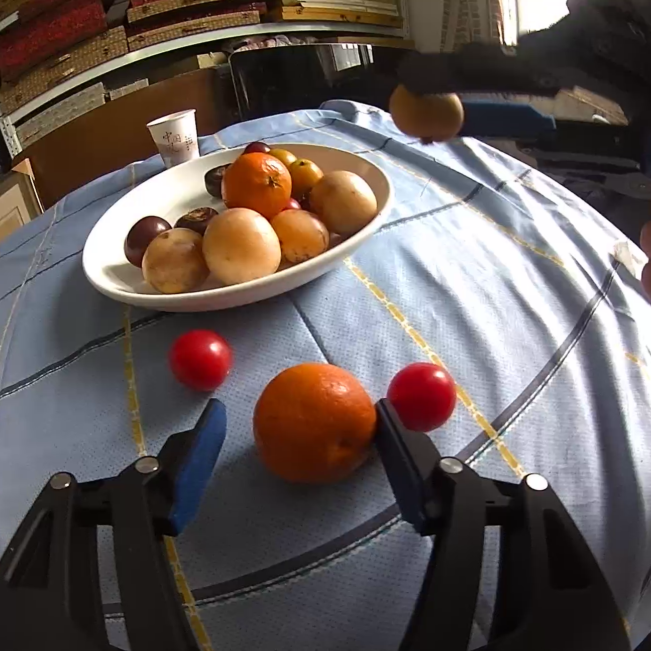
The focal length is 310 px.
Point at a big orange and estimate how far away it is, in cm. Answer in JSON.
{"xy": [315, 414], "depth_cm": 9.8}
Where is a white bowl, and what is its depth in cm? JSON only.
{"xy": [175, 191], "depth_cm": 29.0}
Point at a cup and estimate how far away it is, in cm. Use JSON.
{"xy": [172, 132], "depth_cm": 34.0}
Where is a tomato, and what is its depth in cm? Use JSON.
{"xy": [421, 393], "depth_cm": 11.5}
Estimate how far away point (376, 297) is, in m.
0.187
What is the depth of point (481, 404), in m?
0.136
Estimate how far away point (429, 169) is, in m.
0.305
